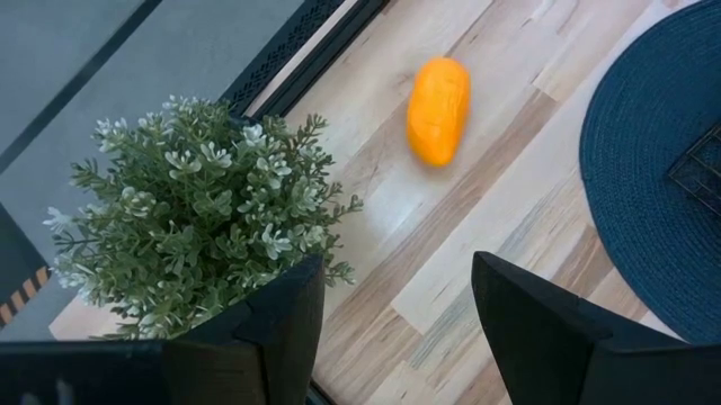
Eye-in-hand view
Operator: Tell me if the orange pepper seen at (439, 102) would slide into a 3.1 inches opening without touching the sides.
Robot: Yes.
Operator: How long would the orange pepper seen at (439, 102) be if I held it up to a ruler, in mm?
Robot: Approximately 107 millimeters.
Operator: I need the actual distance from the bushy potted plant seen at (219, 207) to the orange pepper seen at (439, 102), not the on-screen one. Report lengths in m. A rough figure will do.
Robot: Approximately 0.23 meters.
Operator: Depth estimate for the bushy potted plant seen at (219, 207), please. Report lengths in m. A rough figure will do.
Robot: Approximately 0.20 meters.
